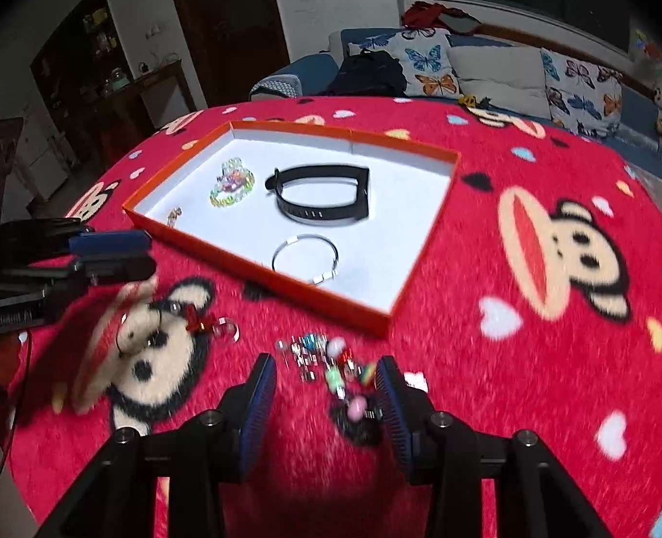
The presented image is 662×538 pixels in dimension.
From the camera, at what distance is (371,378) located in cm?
14.8

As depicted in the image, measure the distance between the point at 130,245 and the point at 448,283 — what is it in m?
0.217

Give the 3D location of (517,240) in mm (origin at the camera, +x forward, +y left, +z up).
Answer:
(207, -151, 25)

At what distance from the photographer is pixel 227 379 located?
0.161 m

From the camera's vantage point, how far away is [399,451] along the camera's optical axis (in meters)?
0.076

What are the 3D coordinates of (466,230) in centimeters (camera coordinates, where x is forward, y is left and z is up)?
(22.0, -10.8, 3.2)

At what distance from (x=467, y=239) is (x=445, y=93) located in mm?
1476

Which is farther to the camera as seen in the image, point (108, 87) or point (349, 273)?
point (108, 87)

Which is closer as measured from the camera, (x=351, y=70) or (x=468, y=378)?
(x=468, y=378)

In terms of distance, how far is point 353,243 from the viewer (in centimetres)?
22.1

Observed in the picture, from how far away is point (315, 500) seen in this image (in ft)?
0.370

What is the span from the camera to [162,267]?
0.766 ft

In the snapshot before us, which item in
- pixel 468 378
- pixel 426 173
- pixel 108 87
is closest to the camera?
pixel 468 378

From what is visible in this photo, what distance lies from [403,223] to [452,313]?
85 millimetres

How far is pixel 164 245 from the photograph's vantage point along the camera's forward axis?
0.830 ft

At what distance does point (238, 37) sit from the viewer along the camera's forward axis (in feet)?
5.513

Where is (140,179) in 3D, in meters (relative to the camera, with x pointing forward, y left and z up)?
(0.377, 0.293, 0.142)

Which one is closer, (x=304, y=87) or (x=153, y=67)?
(x=304, y=87)

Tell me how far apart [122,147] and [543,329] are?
2.977m

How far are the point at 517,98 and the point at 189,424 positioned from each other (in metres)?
1.794

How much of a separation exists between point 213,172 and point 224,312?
0.202 m

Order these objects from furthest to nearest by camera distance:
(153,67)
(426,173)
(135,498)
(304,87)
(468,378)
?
(153,67)
(304,87)
(426,173)
(468,378)
(135,498)

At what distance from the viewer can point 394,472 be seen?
11.8cm
